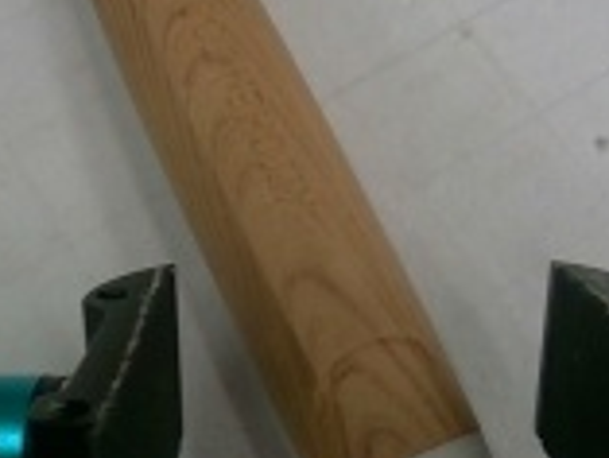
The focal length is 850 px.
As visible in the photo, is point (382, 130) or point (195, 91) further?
point (382, 130)

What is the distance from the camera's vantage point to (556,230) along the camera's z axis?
0.126 meters

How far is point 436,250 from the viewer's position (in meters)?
0.124

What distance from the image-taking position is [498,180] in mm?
128

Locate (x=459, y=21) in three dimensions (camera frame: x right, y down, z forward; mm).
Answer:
(25, -33, 139)

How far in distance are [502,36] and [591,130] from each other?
2.1cm

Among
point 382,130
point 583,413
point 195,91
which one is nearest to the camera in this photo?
point 583,413

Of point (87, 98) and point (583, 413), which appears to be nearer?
point (583, 413)

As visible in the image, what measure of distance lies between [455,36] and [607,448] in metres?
0.078

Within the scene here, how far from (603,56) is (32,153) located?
0.090m

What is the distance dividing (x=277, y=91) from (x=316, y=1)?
0.113ft

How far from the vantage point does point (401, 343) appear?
0.096 meters

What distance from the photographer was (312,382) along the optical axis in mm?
95

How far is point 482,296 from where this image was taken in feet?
0.398

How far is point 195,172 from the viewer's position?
109mm

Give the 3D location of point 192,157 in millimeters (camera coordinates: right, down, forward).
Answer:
(-14, -9, 109)

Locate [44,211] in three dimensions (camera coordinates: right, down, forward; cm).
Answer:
(-3.8, -0.2, 12.4)

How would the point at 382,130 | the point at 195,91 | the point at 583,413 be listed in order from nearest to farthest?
1. the point at 583,413
2. the point at 195,91
3. the point at 382,130

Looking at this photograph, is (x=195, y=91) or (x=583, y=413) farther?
(x=195, y=91)

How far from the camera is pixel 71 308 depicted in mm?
119

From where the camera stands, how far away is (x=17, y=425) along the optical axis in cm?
6.8

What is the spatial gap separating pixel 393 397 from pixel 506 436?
0.094 ft

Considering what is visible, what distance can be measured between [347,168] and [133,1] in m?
0.038
